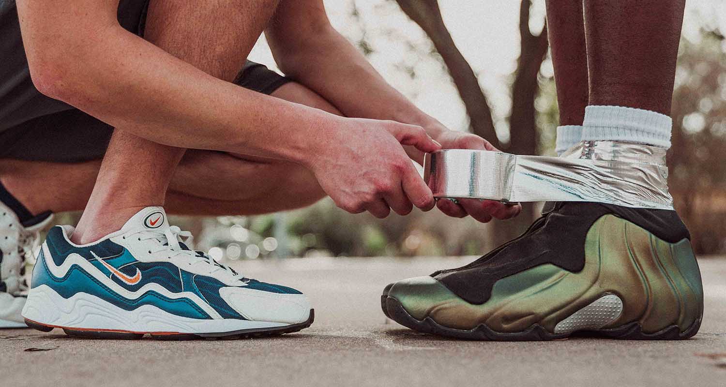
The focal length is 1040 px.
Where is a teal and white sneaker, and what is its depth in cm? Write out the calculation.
Location: (153, 288)
Opposite edges: (33, 275), (312, 311)
Size in pixels = sqrt((312 - 33)^2 + (311 - 275)^2) = 281 px
True size ≈ 28.4 cm
Depth = focal length * true size / size in pixels = 1040 * 28.4 / 281 = 105.1 cm
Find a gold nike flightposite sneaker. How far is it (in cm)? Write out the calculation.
Location: (566, 281)
Opposite edges: (383, 305), (697, 263)
Size in pixels = sqrt((697 - 383)^2 + (305 - 263)^2) = 317 px
True size ≈ 31.2 cm
Depth = focal length * true size / size in pixels = 1040 * 31.2 / 317 = 102.4 cm
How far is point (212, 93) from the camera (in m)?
1.00
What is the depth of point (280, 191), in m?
1.40
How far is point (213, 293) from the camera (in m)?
1.04
